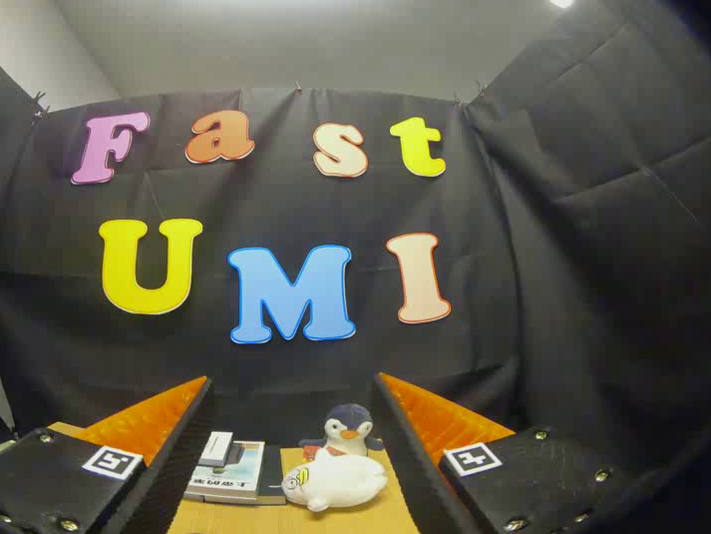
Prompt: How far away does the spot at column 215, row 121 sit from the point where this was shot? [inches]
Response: Its depth is about 37.0 in.

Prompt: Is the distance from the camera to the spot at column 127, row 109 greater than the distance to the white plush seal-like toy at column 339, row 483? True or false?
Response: True

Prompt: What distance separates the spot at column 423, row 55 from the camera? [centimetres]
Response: Around 199.3 cm.

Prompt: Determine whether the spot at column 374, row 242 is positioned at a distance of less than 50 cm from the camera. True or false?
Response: False

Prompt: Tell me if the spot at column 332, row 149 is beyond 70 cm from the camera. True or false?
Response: True

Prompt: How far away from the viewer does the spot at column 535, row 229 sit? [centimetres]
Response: Its depth is about 90.0 cm.

